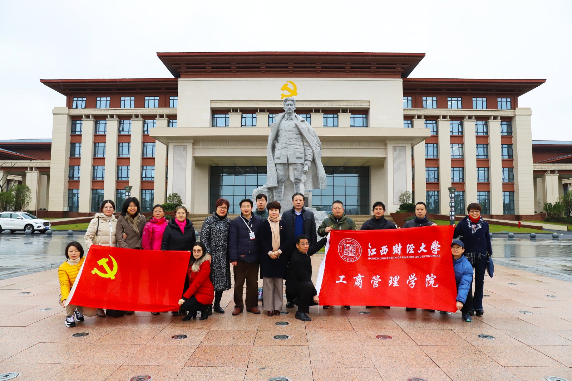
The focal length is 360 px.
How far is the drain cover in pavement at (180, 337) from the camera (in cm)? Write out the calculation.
Opposite edges: (171, 337), (187, 337)
True size ≈ 18.6 cm
Size in the image = 187 − 171 = 16 px
Depth = focal length × true size ÷ size in the image = 360 × 18.6 ÷ 16 = 418.5 cm
